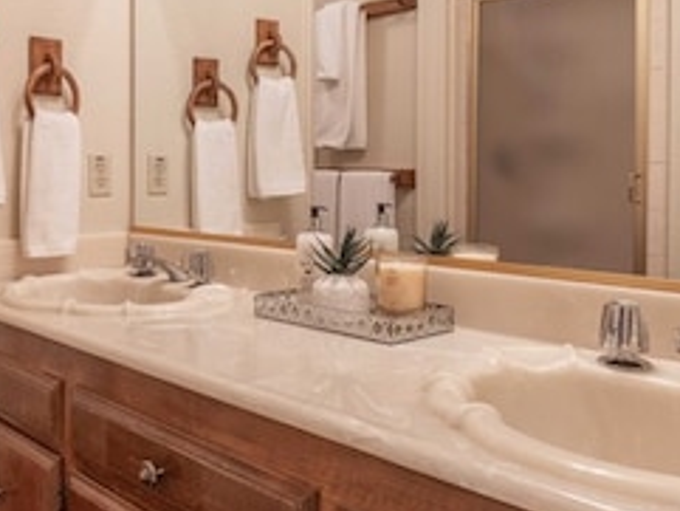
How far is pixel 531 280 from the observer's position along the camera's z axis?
50.0 inches

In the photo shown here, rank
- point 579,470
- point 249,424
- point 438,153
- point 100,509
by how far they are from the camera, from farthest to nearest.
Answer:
point 438,153 → point 100,509 → point 249,424 → point 579,470

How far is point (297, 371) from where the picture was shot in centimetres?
102

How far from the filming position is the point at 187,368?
3.29ft

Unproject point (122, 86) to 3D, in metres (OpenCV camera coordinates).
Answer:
(-0.59, -0.46, 1.94)

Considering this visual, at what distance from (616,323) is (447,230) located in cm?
39

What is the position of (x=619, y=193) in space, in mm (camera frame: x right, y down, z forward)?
(412, -102, 1225)

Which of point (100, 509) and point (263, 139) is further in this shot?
point (263, 139)

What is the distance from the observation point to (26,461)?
1328mm

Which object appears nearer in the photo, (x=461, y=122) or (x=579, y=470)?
(x=579, y=470)

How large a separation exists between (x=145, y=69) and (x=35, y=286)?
677 millimetres

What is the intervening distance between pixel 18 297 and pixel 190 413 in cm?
64

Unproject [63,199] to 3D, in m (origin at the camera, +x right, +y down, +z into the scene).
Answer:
(-0.68, -0.14, 1.75)

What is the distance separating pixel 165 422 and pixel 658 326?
0.71 meters

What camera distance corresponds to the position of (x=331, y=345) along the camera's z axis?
3.88ft

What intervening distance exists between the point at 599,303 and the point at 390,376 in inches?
14.9

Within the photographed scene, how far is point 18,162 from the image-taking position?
1729mm

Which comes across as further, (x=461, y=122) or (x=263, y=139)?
(x=263, y=139)

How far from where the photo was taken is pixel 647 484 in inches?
26.2

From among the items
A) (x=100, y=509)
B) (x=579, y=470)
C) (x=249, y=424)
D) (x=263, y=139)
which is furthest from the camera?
(x=263, y=139)

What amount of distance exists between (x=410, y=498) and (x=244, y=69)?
120 cm

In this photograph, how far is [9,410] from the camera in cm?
138

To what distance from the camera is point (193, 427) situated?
1.02 m
